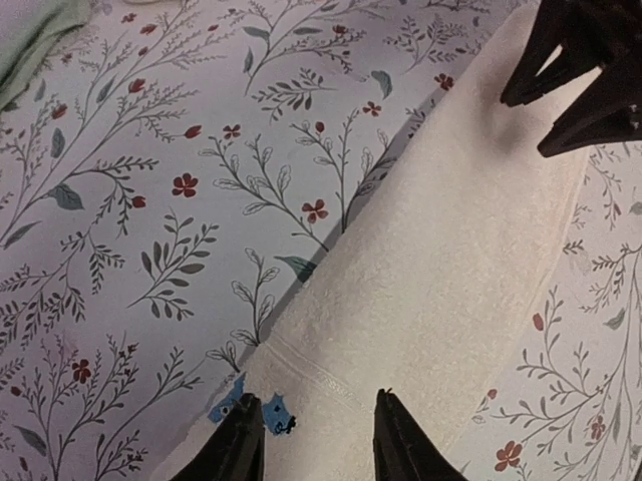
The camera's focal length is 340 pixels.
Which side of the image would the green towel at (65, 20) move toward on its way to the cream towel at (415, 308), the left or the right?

Right

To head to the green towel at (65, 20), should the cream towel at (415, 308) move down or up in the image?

Up

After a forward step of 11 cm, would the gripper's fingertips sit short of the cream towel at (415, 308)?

Nope

